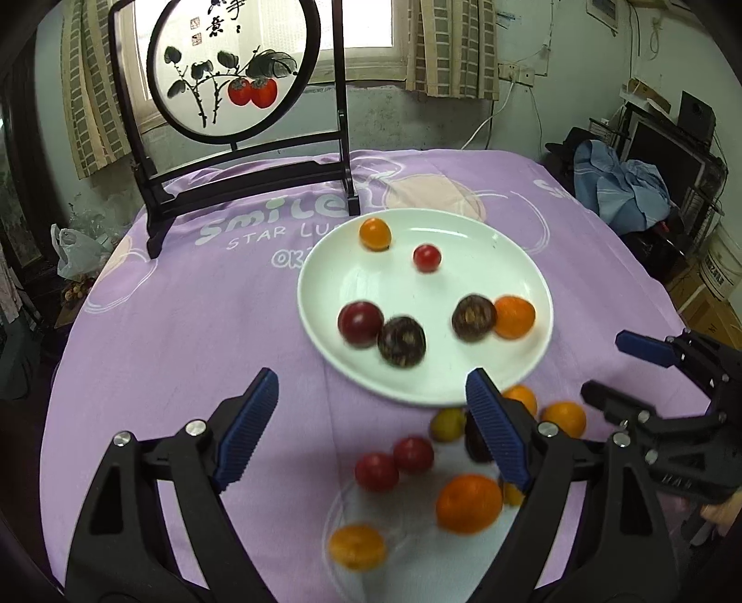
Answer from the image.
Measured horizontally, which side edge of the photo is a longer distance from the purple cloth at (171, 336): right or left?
Right.

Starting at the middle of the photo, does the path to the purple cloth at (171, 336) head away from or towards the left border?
Towards.

